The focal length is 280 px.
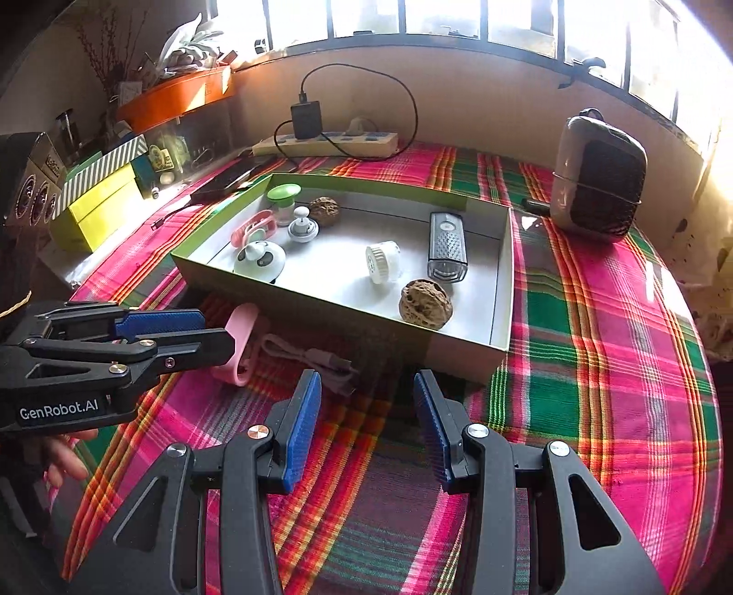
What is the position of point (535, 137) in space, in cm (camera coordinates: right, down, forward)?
(29.9, -29.7, 36.0)

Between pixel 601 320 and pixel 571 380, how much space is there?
0.243 feet

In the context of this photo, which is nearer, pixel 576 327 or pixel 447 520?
pixel 447 520

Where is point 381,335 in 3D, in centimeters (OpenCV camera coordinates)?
(0.9, 1.4, 14.3)

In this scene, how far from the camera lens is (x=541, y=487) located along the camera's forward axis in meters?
0.057

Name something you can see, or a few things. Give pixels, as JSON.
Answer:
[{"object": "grey cable", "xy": [316, 356]}]

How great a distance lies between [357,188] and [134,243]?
1.023ft

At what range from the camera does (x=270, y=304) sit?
16.6cm

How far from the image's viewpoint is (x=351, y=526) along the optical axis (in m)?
0.098

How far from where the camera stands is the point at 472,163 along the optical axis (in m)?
0.375

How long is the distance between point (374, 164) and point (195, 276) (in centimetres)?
28.7

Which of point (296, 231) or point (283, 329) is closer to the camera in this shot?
point (283, 329)

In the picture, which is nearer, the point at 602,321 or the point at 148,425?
the point at 148,425

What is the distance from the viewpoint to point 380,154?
379mm

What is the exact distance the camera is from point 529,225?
250 millimetres

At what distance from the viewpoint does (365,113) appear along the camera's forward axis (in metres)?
0.440

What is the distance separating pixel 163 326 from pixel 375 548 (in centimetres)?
16.1

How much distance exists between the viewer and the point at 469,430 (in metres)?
0.076
